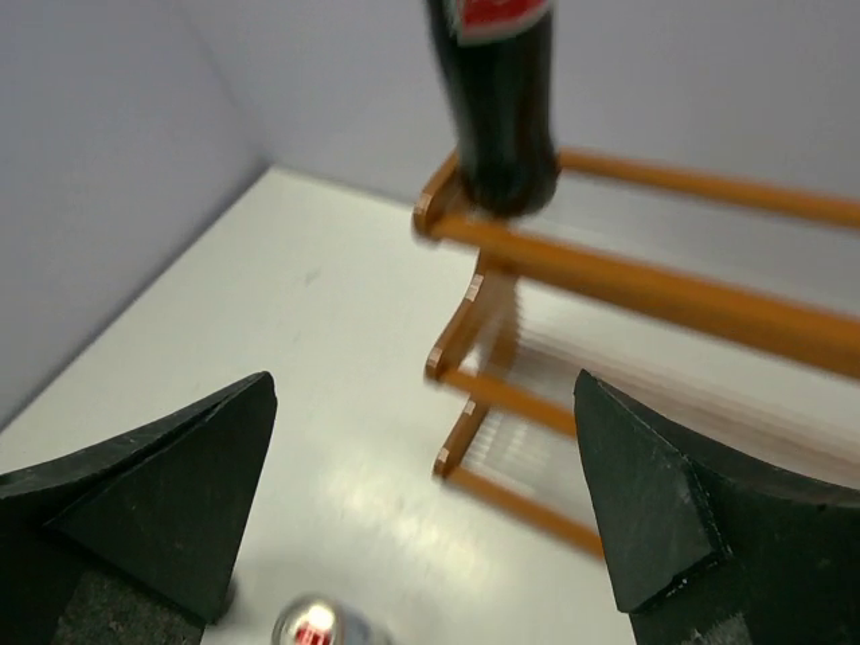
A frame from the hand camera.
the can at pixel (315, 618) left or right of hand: Left.
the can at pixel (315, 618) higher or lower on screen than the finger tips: Lower.
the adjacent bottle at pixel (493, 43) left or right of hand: Right.
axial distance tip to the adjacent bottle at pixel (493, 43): 17.5cm.
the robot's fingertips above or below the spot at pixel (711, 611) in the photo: Above.
